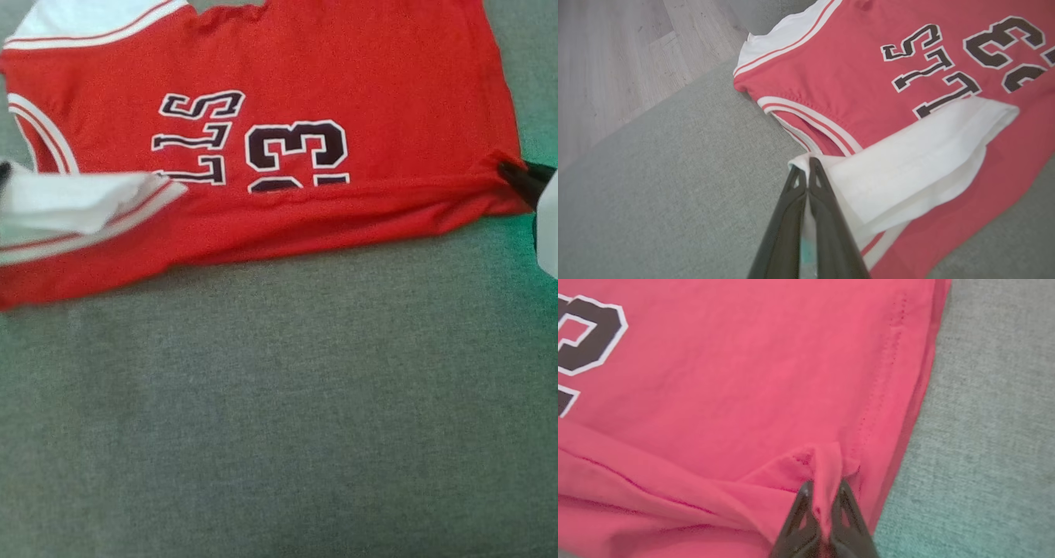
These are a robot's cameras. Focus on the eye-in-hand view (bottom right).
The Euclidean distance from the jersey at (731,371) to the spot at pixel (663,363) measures 3.2 centimetres.
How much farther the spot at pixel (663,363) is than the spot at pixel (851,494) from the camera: 5.7 centimetres.
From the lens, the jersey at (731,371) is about 14.4 centimetres away.
